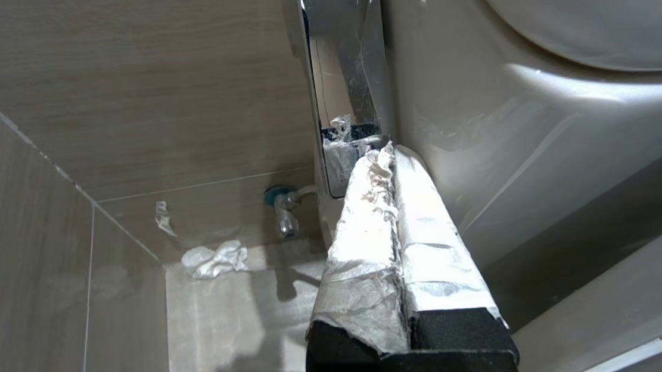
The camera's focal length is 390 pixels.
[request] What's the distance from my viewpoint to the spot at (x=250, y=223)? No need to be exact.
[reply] I'd estimate 29 in.
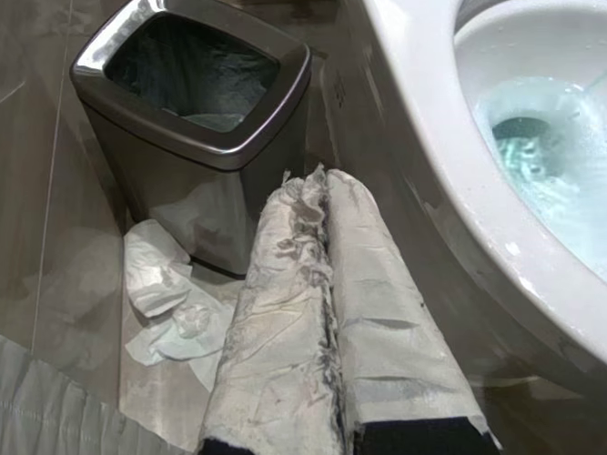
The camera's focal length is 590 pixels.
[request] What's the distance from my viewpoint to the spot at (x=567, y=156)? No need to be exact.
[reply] I'd estimate 26 in.
